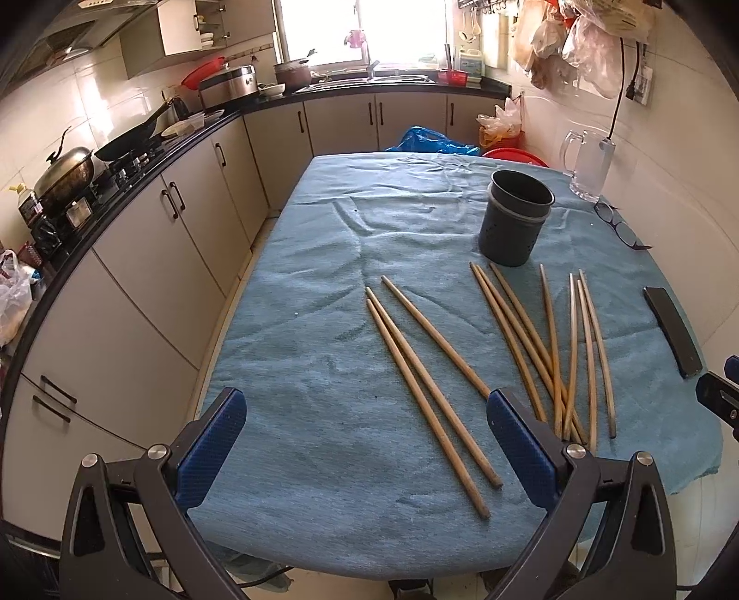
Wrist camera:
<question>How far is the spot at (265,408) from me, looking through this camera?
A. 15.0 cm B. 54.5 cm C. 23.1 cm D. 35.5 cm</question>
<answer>C</answer>
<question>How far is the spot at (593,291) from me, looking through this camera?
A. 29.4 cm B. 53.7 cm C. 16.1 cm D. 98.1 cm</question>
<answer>A</answer>
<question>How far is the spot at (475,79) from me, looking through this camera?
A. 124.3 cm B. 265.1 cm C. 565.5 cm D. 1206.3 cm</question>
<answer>A</answer>
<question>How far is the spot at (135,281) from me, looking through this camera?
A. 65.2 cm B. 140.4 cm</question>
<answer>A</answer>
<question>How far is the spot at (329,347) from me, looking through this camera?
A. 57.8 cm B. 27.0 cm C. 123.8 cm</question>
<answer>B</answer>
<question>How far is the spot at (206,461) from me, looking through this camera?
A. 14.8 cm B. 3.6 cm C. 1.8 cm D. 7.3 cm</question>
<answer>D</answer>
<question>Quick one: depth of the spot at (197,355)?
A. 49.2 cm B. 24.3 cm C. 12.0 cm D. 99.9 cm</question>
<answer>D</answer>
